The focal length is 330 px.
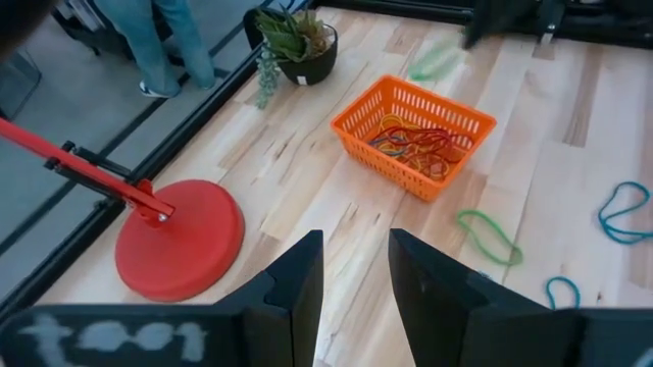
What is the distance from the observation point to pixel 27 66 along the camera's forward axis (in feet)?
7.700

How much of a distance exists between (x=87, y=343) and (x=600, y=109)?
54.3 cm

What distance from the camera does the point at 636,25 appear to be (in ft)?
1.504

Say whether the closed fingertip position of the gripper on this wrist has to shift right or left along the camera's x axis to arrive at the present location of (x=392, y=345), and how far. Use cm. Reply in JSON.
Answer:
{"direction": "right", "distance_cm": 4.8}

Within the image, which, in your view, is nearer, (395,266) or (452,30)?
(395,266)

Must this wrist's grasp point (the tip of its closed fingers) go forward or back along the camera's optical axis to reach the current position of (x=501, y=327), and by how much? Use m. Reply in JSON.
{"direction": "back", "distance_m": 0.059}

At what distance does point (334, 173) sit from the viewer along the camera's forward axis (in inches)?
16.53

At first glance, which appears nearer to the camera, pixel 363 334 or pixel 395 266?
pixel 395 266

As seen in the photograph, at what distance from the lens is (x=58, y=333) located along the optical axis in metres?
0.035

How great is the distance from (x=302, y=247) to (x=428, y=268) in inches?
1.32

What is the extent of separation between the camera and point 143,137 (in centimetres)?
181.4

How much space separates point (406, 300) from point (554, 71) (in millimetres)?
518

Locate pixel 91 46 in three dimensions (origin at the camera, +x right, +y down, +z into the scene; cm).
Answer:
(-179.3, -106.2, 246.8)

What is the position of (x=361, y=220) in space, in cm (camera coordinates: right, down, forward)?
(3.8, 3.9, 37.7)

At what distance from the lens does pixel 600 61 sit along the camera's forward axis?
46.2cm

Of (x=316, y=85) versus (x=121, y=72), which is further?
(x=121, y=72)

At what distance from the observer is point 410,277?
3.35 inches

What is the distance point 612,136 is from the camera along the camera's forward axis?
0.390 metres

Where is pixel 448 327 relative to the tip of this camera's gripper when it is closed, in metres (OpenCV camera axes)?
(0.014, 0.010, -0.043)

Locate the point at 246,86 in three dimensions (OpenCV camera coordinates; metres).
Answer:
(-0.138, -0.169, 0.553)

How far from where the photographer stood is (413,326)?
0.084 m

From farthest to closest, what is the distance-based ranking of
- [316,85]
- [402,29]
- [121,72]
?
[121,72] > [402,29] > [316,85]

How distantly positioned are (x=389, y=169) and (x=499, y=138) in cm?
15.6

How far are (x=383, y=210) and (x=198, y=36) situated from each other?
73.40 inches

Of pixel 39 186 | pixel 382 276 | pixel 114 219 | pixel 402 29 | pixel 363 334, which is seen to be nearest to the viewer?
pixel 363 334

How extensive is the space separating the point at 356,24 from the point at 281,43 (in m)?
0.225

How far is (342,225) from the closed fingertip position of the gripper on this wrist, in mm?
269
